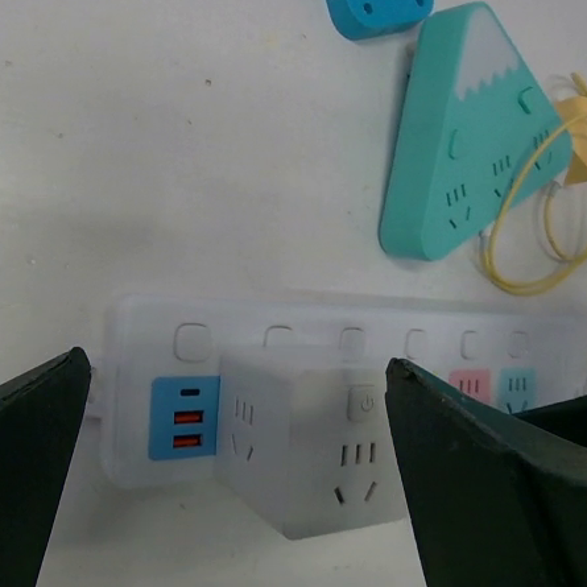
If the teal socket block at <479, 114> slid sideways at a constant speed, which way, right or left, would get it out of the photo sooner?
right
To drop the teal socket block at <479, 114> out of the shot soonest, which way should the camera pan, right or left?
left
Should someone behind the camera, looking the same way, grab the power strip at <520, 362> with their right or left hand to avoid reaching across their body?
right
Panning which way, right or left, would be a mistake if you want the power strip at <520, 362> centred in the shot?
left
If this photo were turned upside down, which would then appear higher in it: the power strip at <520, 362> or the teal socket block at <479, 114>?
the power strip
